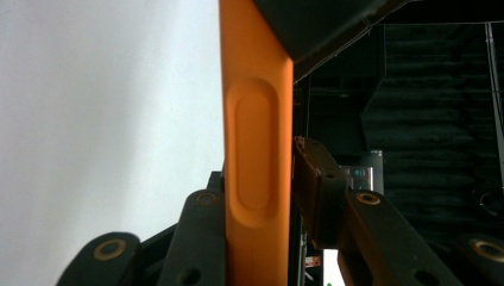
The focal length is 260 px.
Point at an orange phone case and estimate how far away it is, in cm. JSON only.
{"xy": [256, 61], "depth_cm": 4.7}
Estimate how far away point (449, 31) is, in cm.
255.6
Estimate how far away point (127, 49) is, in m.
0.189
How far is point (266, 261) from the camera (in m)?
0.056
